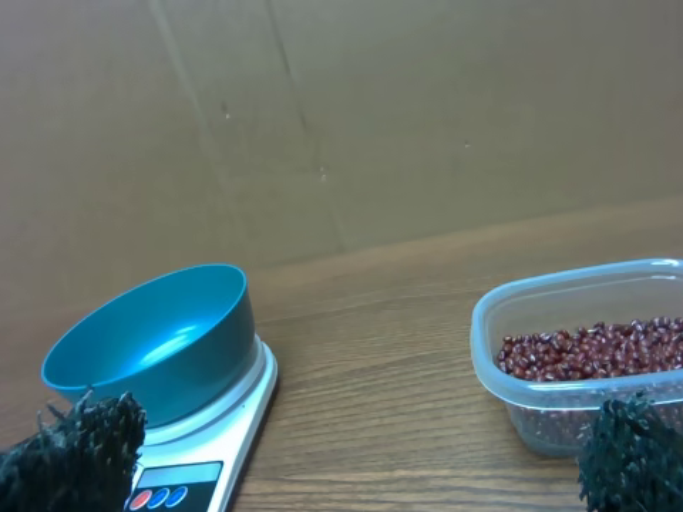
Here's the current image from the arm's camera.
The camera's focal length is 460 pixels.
[request] How far does the camera sit from the spot at pixel (374, 489)?
[reply] 0.30 meters
[request] distance from camera to the spot at pixel (495, 420)?
[reply] 0.32 meters
[request] The spot at pixel (522, 77) is how far from the camera?
[reply] 0.51 meters
